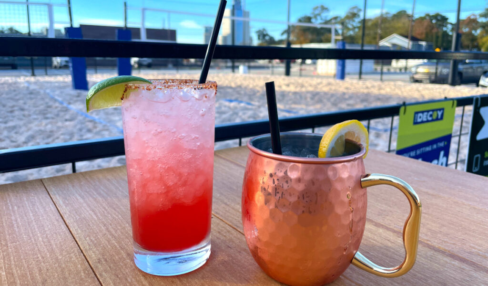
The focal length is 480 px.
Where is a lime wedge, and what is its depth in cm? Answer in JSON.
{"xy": [110, 92], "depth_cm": 38.1}
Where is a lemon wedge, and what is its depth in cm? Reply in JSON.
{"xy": [340, 137], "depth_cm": 37.0}
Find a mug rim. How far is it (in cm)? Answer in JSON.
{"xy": [303, 158], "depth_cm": 33.2}
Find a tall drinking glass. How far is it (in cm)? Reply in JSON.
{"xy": [170, 174], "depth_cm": 38.5}
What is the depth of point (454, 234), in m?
0.454
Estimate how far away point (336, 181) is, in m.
0.333
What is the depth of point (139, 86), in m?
0.371
